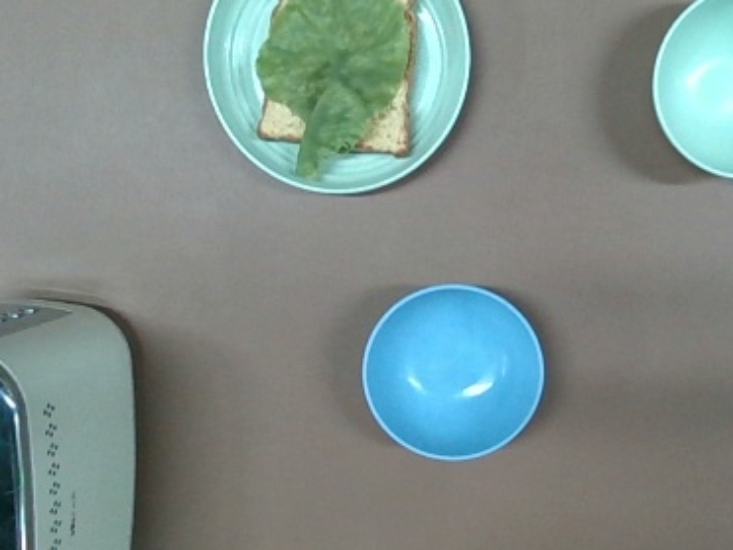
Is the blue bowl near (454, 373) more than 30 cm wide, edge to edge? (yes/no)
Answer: No
